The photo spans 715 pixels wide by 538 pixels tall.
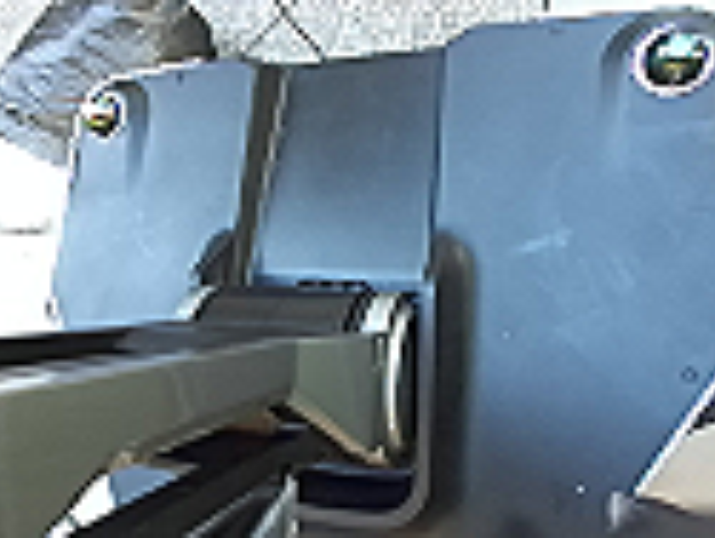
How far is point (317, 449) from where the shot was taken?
0.307 meters

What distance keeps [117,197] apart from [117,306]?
11.6 centimetres

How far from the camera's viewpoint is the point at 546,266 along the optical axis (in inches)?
15.62

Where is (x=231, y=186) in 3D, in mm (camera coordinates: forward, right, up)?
(518, -124, 82)

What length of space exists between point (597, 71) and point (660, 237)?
144mm

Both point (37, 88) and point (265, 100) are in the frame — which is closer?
point (265, 100)

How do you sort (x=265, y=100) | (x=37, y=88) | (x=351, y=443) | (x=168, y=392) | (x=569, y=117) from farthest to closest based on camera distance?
(x=37, y=88), (x=265, y=100), (x=569, y=117), (x=351, y=443), (x=168, y=392)

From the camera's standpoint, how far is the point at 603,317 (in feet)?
1.232

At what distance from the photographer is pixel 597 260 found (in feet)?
1.263

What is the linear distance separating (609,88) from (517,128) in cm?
7.5

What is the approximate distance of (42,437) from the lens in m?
0.148

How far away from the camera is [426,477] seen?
1.249 ft

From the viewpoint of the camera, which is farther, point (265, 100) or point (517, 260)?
point (265, 100)

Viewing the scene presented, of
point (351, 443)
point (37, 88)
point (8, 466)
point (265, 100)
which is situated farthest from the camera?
point (37, 88)

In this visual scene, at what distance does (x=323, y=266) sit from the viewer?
0.490 meters

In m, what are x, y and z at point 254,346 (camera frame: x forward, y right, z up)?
(0.231, -0.045, -0.034)

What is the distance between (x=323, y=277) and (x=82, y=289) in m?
0.274

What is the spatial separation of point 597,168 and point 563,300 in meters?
0.108

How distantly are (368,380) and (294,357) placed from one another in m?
0.086

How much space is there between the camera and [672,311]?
36.1cm

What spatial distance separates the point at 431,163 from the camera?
0.467m

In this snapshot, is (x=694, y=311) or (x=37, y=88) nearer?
(x=694, y=311)

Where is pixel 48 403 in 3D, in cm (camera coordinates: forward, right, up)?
(14.9, -8.6, -3.8)
